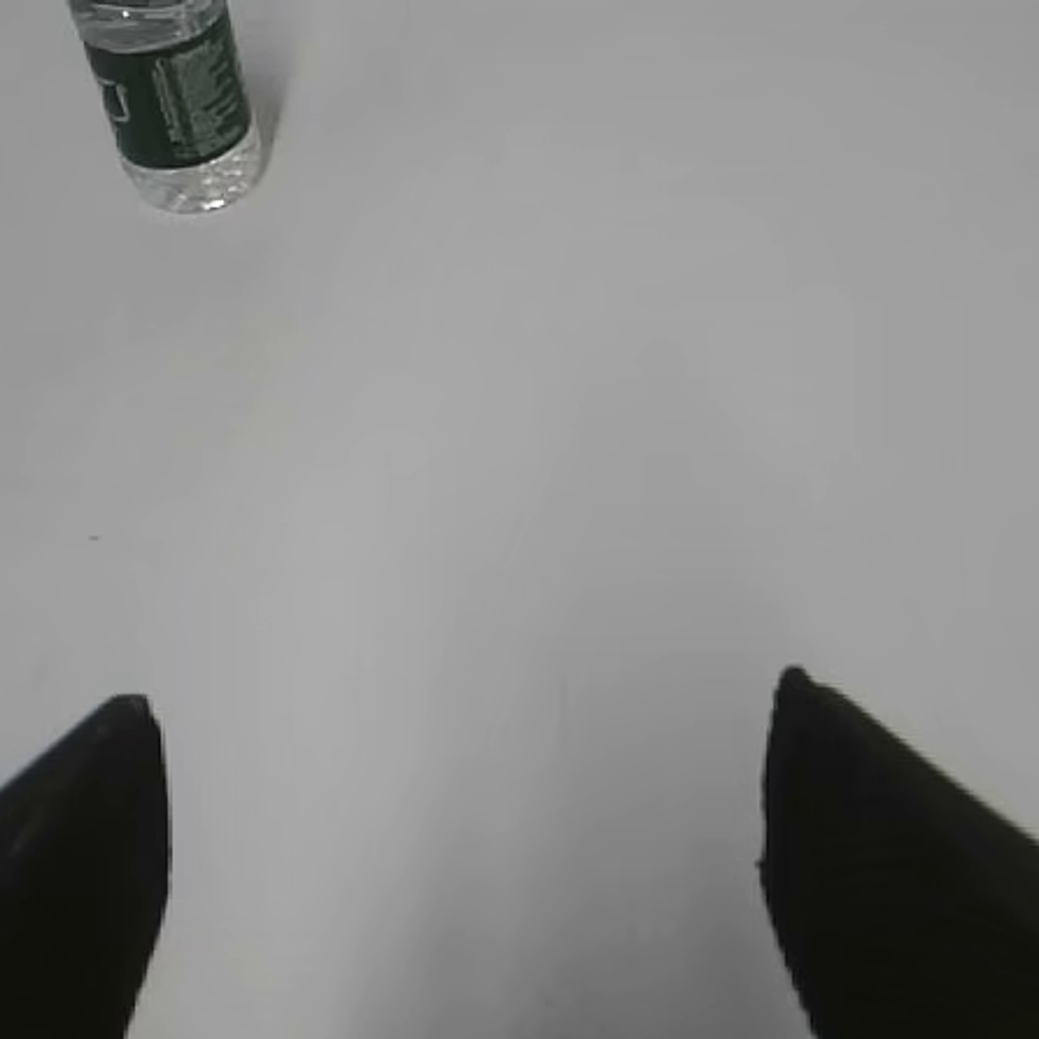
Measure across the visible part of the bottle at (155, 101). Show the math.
Actual size ≈ 5.4 cm
Edges: (109, 113), (240, 80)
Size in pixels = √((240 - 109)² + (113 - 80)²) = 135 px
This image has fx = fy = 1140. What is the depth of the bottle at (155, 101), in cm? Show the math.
Depth = focal length × actual size / size in pixels = 1140 × 5.4 / 135 = 45.6 cm
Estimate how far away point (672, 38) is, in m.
0.568
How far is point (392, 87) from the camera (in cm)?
55.0
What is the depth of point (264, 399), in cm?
43.6
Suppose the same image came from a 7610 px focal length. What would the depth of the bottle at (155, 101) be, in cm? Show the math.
Depth = focal length × actual size / size in pixels = 7610 × 5.4 / 135 = 304.4 cm
